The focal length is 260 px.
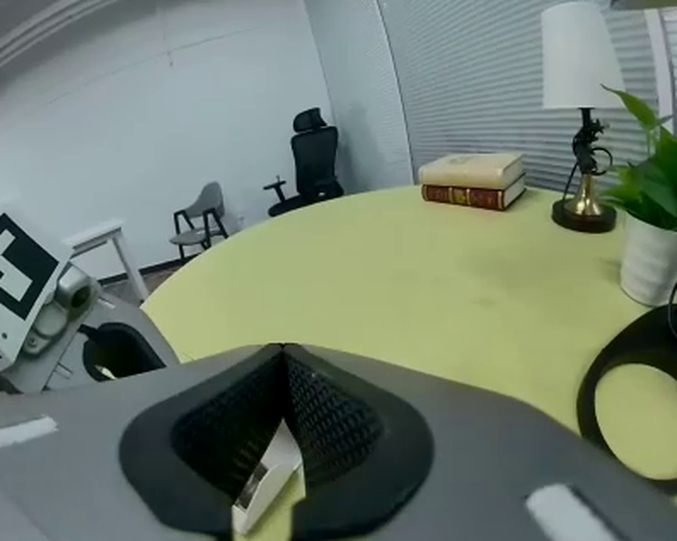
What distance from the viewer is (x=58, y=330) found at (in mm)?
110

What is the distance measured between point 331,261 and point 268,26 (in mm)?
2565

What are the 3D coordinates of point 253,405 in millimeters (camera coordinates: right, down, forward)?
(-31, 54, 95)

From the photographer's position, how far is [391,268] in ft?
1.40

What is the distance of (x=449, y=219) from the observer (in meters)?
0.55

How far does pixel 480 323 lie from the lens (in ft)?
0.96

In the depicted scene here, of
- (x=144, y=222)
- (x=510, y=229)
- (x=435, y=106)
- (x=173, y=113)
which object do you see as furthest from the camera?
(x=144, y=222)

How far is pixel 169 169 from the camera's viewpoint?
196.7cm

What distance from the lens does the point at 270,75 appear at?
1.86 m

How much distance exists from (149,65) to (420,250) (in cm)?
281.6

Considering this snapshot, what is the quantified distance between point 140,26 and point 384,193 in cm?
286.8

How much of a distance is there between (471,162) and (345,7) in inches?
58.62

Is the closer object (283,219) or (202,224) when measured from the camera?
(283,219)

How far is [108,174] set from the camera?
1787mm

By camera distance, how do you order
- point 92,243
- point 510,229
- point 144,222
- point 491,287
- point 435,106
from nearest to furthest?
point 491,287 → point 510,229 → point 435,106 → point 92,243 → point 144,222

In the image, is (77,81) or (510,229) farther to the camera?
(77,81)

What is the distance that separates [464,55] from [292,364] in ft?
3.58

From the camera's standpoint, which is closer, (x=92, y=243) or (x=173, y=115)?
(x=92, y=243)

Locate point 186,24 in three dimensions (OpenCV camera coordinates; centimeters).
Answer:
(-134.1, -225.4, 142.9)

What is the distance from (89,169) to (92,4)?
162.2cm

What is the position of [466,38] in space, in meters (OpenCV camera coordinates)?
(0.493, -0.757, 0.650)

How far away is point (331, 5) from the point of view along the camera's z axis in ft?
4.06

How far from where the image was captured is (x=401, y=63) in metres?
1.00
